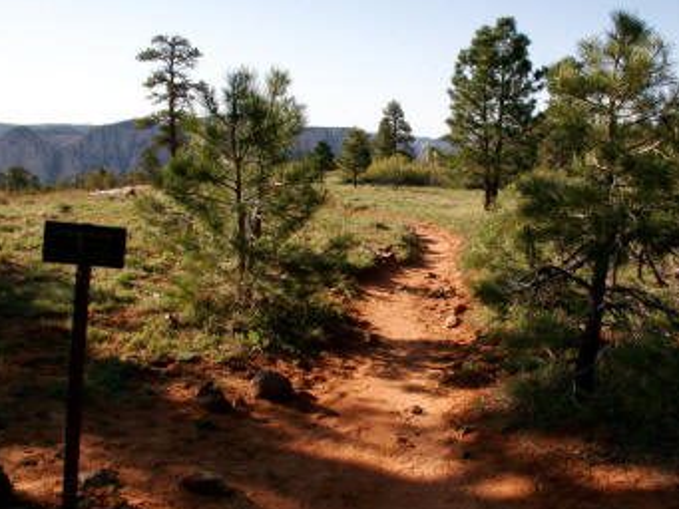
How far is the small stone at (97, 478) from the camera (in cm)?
452.3
